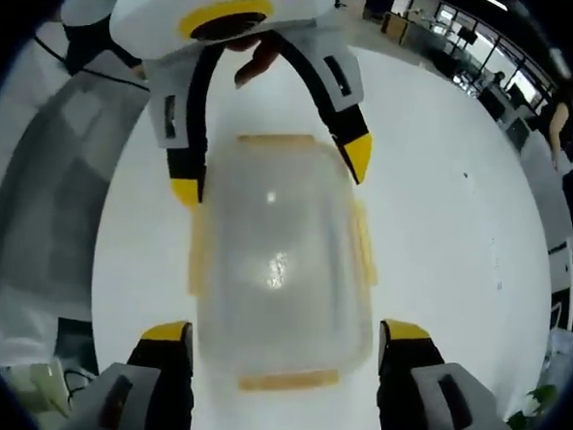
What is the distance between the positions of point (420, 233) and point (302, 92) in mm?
279

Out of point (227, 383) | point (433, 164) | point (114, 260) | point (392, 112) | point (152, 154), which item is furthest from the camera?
point (392, 112)

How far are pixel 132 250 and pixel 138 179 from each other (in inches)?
3.79

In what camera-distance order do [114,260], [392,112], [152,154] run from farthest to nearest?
[392,112], [152,154], [114,260]

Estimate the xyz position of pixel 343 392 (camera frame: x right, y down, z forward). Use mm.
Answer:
(57, 173, 139)

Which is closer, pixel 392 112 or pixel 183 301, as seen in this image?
pixel 183 301

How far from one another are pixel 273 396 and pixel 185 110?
9.39 inches

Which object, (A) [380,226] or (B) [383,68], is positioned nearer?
(A) [380,226]

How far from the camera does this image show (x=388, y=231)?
21.0cm

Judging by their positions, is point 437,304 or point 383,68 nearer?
point 437,304

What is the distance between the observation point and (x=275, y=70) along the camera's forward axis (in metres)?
0.331

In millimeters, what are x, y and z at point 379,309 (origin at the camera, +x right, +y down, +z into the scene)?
(95, 94, 176)

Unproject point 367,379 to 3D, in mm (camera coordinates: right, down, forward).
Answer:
(83, 163, 145)

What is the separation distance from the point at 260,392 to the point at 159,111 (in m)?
0.239

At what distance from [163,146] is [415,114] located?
0.426m

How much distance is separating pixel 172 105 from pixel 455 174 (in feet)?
1.305

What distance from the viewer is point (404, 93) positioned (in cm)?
34.9

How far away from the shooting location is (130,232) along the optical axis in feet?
0.620

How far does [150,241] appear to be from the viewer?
0.615 ft

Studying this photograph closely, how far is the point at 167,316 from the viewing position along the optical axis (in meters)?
0.159

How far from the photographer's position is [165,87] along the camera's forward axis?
0.276ft

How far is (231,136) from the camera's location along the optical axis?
249 mm

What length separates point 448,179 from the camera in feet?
0.836
